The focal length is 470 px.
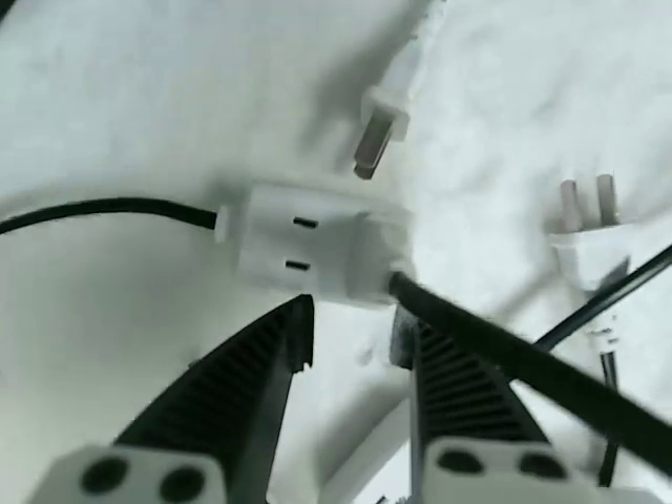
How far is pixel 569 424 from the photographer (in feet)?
0.507

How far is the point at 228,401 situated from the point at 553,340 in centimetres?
9.5

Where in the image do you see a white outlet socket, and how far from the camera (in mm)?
[299, 247], 135 mm

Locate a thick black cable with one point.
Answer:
(524, 363)

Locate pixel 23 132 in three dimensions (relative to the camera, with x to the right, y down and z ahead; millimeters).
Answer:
(-92, -34, 135)

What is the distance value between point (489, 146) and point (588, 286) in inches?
1.98

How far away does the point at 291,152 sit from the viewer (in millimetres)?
140

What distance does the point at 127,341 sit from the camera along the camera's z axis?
14.4 cm

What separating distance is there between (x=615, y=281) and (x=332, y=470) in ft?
0.343

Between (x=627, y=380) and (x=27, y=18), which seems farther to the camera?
(x=627, y=380)

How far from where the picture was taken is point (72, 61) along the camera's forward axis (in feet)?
0.438

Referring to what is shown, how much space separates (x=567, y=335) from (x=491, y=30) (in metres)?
0.091

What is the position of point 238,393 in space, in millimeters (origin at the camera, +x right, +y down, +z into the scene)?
(-22, 28, 96)

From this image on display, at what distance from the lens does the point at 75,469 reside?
0.070m

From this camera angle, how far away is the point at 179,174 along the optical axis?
0.139 meters

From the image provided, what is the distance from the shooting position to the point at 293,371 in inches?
4.90

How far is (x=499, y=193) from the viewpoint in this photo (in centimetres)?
14.5
